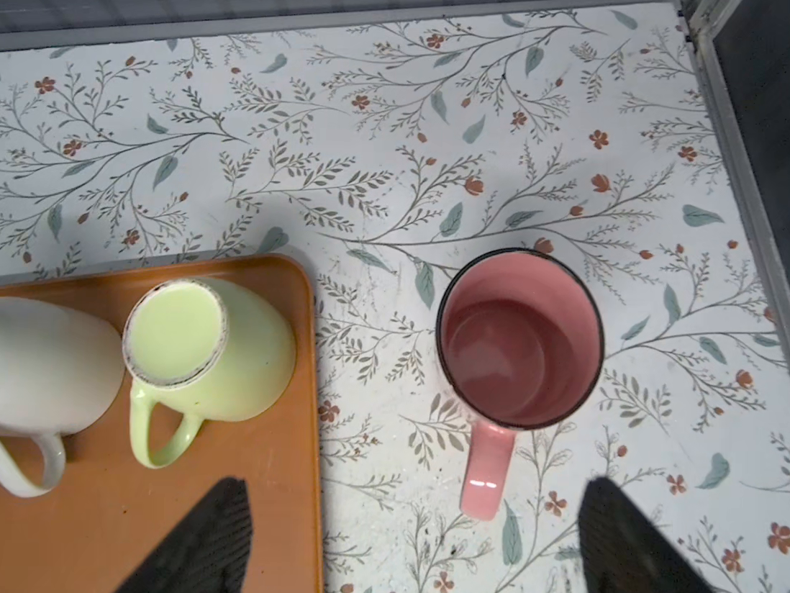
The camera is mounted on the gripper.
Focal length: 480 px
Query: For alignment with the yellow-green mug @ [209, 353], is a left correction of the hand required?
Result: yes
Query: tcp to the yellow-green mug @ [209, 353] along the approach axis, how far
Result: Still 0.142 m.
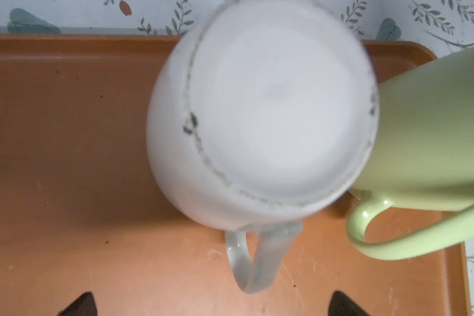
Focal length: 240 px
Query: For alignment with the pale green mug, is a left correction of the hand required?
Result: no
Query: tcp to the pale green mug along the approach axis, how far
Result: Still 0.029 m.
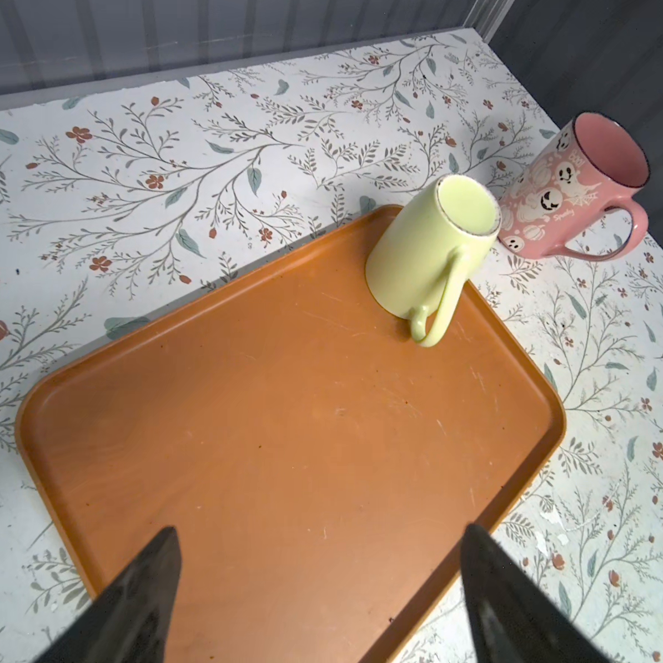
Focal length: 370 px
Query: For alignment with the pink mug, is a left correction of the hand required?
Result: no
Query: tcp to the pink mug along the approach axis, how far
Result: Still 0.294 m.
